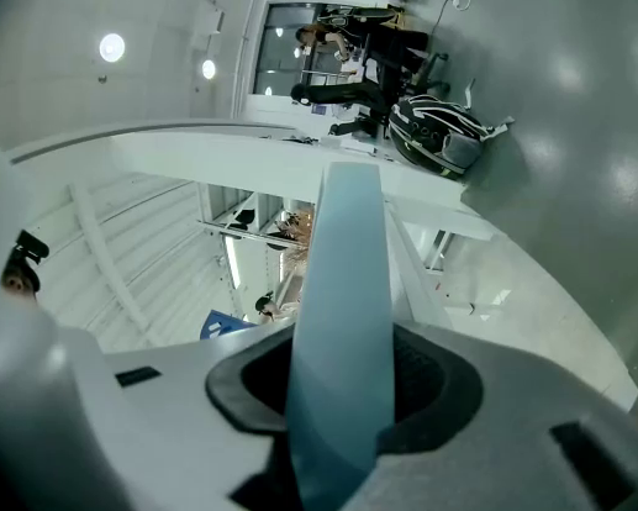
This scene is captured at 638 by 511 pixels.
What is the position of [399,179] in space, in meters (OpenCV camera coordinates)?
(0.353, -0.332, 0.726)

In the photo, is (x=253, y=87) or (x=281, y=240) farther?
(x=253, y=87)

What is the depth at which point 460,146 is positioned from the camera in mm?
531

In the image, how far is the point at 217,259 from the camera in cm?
341.1

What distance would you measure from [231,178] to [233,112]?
20.306ft

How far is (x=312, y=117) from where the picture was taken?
4.687 metres

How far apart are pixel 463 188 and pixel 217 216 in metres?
1.764

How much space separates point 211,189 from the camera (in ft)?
4.349

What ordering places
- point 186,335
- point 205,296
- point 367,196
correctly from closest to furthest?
point 367,196, point 186,335, point 205,296

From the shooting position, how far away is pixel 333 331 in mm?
82

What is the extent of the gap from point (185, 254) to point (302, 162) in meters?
2.640

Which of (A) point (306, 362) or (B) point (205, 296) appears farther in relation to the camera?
(B) point (205, 296)

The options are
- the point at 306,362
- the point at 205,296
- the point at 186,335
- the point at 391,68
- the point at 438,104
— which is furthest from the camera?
the point at 205,296

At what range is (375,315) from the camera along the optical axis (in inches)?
3.27

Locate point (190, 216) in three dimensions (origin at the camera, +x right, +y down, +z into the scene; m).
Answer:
(-1.872, -0.502, 2.432)

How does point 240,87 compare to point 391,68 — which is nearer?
point 391,68

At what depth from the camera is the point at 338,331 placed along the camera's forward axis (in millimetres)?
82

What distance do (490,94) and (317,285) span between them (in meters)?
1.077

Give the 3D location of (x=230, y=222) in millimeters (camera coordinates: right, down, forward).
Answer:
(-710, -243, 1414)

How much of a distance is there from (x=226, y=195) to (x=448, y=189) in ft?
5.534

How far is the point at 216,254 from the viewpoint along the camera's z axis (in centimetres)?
336.9

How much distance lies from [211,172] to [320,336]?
112.7 centimetres

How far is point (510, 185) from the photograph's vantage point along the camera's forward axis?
1.346ft
